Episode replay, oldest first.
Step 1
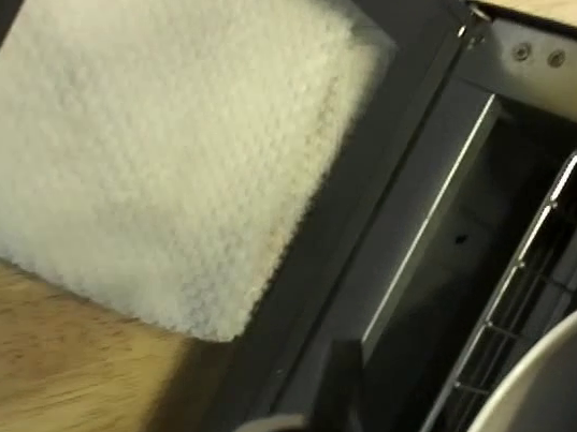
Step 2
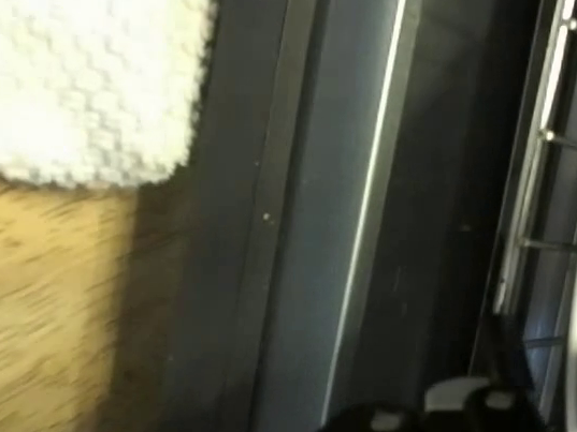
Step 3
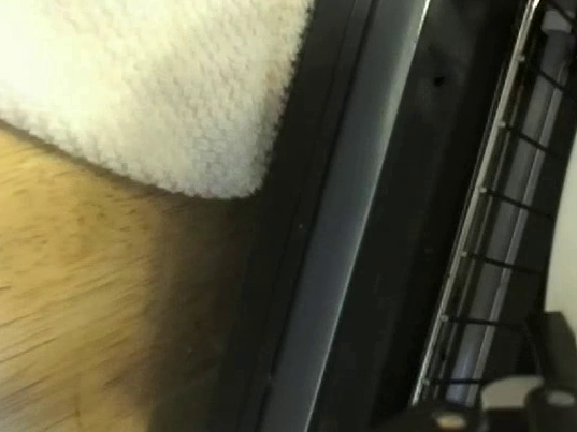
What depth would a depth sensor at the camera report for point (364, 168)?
Approximately 30 cm

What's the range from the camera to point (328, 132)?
Approximately 30 cm

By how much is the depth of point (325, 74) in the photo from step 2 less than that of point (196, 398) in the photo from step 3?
12 cm

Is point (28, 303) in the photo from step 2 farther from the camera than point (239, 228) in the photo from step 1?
No

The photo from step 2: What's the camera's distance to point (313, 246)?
Approximately 20 cm

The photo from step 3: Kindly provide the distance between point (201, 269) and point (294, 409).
Approximately 6 cm

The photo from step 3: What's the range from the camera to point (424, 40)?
Approximately 30 cm

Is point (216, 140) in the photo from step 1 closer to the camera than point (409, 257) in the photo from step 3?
Yes

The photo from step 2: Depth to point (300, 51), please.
Approximately 20 cm

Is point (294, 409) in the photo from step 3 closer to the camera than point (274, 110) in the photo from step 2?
No

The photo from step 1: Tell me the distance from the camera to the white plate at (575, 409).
Approximately 32 cm

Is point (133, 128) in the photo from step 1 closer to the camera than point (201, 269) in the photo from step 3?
Yes

